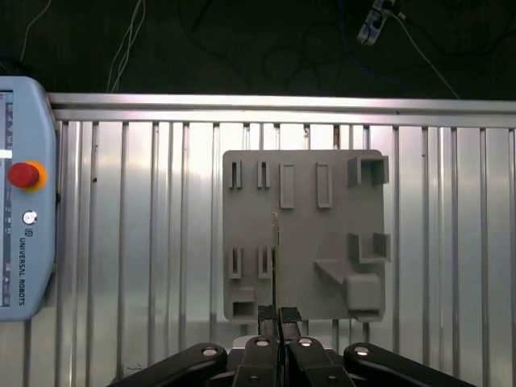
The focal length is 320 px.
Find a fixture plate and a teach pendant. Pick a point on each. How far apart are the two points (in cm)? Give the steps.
Fixture plate: pixel (302, 234), depth ≈ 40.9 cm
Teach pendant: pixel (24, 202), depth ≈ 37.8 cm
Offset in the image plane ≈ 33.9 cm
Depth offset = 40.9 - 37.8 = 3.1 cm
Straight-line distance = √(offset in the image plane² + depth offset²) = √(33.9² + 3.1²) = 34.0 cm
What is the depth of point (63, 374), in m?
0.404
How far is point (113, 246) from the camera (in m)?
0.413
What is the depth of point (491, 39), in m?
1.289
